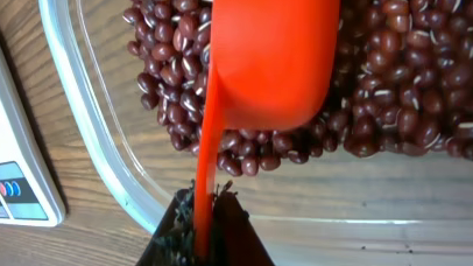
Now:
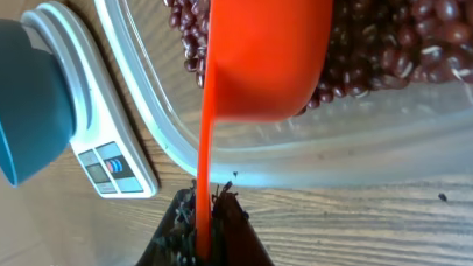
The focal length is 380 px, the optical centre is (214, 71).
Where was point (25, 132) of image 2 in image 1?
out of view
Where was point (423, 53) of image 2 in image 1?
[460, 126]
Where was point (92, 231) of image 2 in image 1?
out of view
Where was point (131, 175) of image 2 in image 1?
[32, 201]
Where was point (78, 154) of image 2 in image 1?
out of view
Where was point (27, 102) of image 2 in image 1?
out of view
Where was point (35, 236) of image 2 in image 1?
out of view
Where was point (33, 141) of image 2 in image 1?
out of view
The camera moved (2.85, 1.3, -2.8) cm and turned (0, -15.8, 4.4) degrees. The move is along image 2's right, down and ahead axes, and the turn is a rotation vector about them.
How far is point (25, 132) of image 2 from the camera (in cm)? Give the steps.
Match in image 1: out of view, so can't triangulate
Depth: about 31.2 cm
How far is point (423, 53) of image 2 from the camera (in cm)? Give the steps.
Match in image 1: (460, 126)
Lens distortion: small
Corrected for the turn = (460, 126) rotated by (0, 15.8, -4.4) degrees = (652, 112)
Shift in x = 652 - 423 = 229 px
Pixels from centre = 652 - 214 = 438 px
Depth = (focal length * move right - pixels from centre * move ahead) / shift = (380 * 2.85 - 438 * (-2.8)) / 229 = (1083 - (-1226.4)) / 229 = 2309.4 / 229 = 10.1 cm
